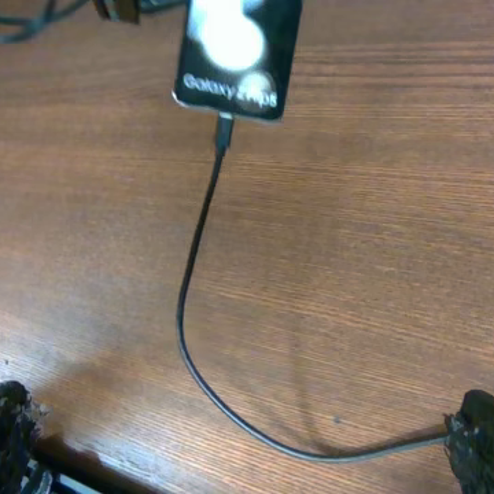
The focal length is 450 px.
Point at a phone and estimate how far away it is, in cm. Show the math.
Position in the image: (240, 32)
Endpoints: (182, 43), (291, 62)
Size in the image = √((291 − 182)² + (62 − 43)²) = 111 px
Real size ≈ 6.7 cm
Depth = focal length × real size / size in the image = 450 × 6.7 / 111 = 27.2 cm
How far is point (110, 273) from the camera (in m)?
0.38
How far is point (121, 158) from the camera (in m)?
0.41
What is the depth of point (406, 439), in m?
0.26
